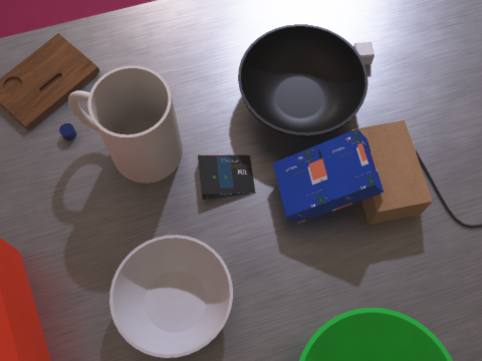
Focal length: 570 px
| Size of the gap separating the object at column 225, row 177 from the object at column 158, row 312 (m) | 0.060 |
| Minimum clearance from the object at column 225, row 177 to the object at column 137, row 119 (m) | 0.020 |
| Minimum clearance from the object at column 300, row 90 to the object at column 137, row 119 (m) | 0.075 |
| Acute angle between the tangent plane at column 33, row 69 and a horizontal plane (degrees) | 0 |
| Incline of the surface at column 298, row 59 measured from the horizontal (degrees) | 37 |
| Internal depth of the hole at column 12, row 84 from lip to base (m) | 0.003 |
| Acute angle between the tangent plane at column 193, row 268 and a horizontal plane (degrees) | 41 |
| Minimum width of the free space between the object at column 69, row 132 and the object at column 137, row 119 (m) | 0.025 |
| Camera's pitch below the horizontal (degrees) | 68 |
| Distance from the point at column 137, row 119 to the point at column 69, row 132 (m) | 0.075 |
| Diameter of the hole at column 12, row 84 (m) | 0.022 |
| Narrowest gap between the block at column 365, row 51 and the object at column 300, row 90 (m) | 0.018 |
